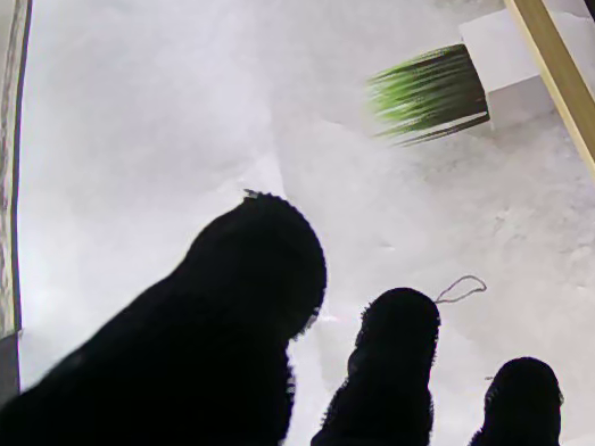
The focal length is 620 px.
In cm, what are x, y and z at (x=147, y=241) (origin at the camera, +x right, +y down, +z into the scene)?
(-13.9, 1.7, 64.8)

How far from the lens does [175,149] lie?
26.39 inches

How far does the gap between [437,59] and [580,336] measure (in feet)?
0.972

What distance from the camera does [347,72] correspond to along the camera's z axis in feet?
2.061

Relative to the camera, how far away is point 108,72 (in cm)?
73.3

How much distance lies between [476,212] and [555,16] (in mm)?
214

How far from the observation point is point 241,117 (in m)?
0.655

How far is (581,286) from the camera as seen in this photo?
1.588 ft

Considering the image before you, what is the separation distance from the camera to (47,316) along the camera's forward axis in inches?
25.91

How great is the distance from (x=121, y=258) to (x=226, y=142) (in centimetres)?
15.1

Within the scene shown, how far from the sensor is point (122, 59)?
73.2 centimetres

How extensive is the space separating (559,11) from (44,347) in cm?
58.7

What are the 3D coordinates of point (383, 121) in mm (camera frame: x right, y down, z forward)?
(86, -99, 598)

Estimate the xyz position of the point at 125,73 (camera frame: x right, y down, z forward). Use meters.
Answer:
(-0.180, -0.164, 0.724)

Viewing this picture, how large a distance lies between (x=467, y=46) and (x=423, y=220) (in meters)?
0.180

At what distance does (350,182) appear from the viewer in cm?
59.2

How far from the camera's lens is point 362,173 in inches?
23.22

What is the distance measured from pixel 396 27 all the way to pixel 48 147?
39.1cm
